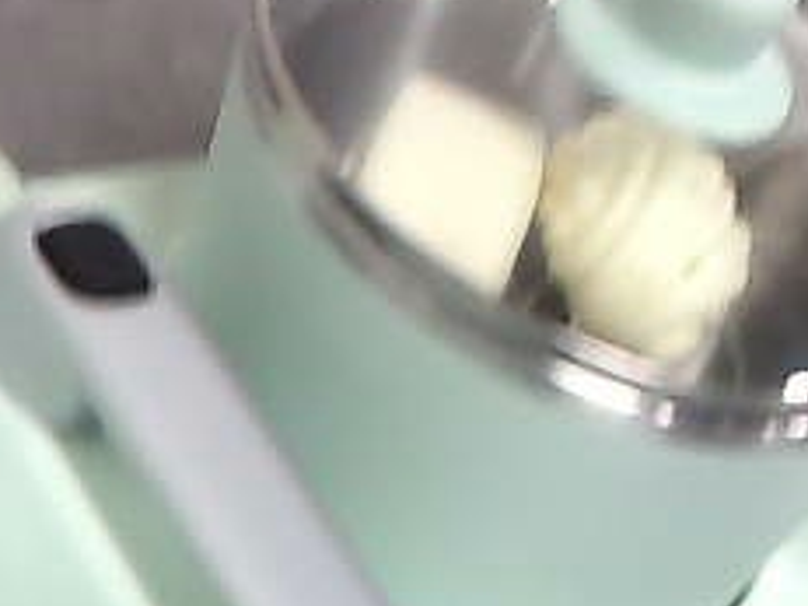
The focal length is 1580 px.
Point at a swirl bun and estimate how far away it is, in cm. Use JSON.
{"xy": [652, 229], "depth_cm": 32.5}
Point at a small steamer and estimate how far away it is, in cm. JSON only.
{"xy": [550, 366], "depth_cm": 26.5}
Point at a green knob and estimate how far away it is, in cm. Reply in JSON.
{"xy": [690, 8], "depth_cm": 29.0}
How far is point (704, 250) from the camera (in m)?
0.331
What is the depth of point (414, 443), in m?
0.286
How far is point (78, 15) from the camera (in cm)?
50.6
